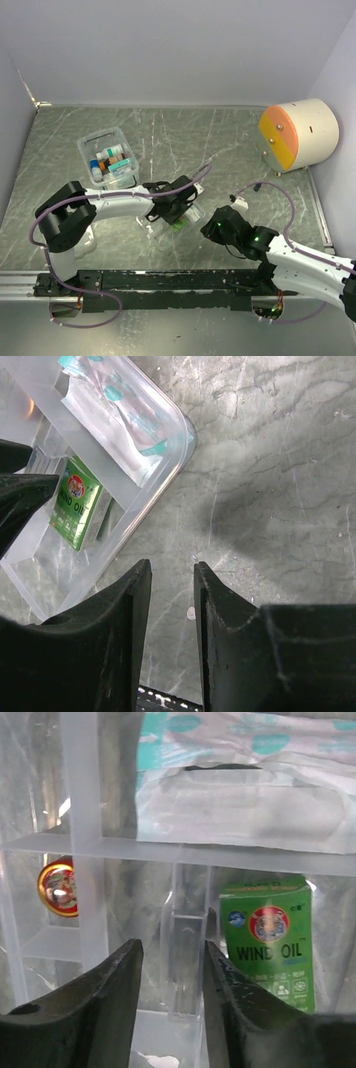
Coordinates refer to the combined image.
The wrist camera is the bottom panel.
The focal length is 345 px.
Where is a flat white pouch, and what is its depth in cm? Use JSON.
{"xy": [251, 804], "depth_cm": 13.1}
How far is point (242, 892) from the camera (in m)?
0.133
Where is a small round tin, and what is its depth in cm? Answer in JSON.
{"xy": [57, 887], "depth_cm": 15.1}
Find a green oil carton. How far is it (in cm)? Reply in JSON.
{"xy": [267, 944], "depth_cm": 13.3}
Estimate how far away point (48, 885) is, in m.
0.152
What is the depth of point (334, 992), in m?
0.163
